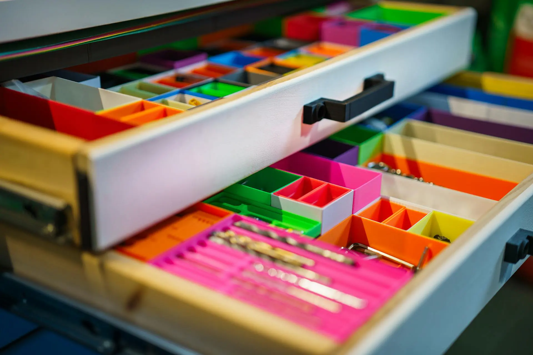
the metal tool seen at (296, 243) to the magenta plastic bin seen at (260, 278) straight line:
0.043 metres
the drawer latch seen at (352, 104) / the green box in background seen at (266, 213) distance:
0.117 metres
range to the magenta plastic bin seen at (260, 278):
0.572 metres
